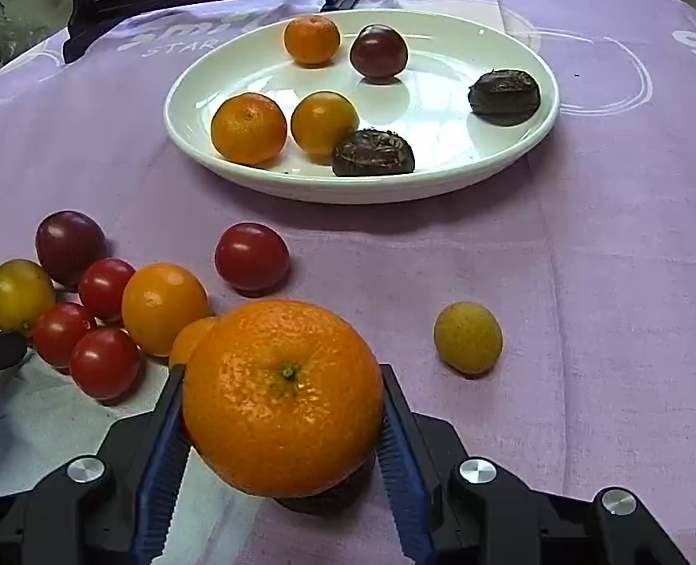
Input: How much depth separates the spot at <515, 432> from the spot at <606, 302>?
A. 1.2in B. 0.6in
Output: A. 1.2in
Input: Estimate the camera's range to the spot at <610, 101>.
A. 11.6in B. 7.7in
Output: A. 11.6in
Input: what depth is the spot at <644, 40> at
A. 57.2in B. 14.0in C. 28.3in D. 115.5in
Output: B. 14.0in
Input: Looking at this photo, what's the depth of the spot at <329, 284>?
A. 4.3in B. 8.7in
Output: B. 8.7in
